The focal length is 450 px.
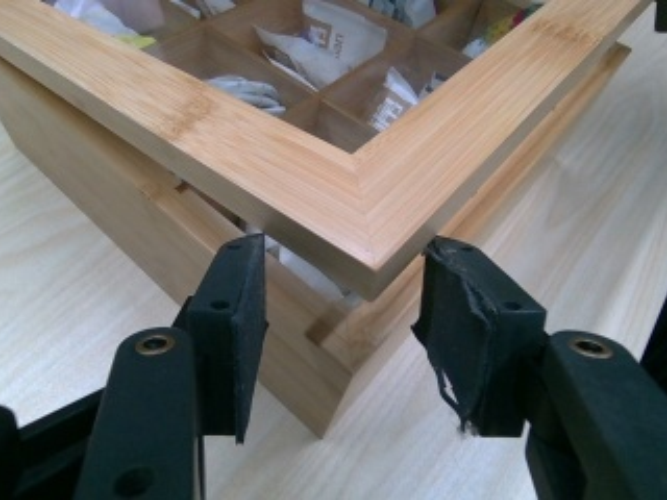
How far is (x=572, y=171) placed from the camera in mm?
286

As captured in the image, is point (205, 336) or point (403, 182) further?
point (403, 182)

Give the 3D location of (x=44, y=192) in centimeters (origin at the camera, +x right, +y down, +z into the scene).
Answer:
(-15.1, -3.0, 22.8)

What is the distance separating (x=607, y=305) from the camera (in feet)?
0.762

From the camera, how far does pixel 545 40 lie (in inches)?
6.36

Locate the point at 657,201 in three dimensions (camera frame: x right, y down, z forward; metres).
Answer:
(0.194, -0.029, 0.281)

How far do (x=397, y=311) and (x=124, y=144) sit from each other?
0.352 ft

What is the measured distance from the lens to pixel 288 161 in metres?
0.100

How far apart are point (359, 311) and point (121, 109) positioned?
0.278 feet

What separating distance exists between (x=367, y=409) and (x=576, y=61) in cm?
14.7

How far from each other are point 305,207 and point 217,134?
3.3 cm

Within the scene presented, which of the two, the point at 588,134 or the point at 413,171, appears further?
the point at 588,134

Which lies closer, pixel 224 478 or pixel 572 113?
pixel 224 478

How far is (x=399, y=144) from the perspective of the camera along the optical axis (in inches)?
4.21

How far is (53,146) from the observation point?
0.189 metres

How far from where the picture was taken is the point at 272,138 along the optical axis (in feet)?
0.349

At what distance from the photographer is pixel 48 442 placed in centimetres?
5.9

